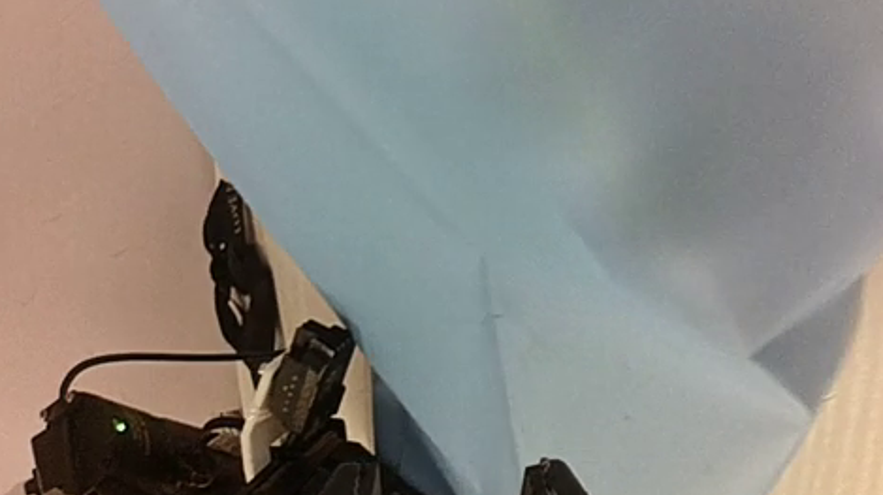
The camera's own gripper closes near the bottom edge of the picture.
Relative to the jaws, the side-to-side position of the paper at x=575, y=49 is 3.7 cm to the right.
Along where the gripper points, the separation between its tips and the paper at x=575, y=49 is 13.0 cm.
